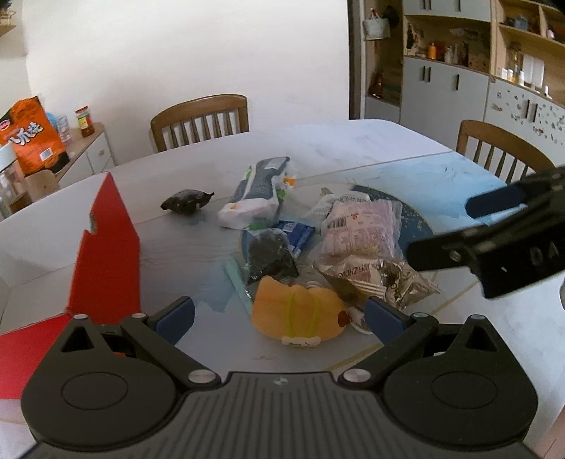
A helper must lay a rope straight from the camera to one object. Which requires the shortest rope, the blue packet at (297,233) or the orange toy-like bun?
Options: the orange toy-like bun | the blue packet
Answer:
the orange toy-like bun
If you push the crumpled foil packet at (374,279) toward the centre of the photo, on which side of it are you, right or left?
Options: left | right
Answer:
right
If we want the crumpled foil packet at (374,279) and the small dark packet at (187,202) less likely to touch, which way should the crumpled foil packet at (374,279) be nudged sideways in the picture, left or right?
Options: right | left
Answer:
right
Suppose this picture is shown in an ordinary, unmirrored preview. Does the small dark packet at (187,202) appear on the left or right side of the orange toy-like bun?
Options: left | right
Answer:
left
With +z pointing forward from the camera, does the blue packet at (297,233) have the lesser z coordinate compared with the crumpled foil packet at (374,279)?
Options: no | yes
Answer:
no
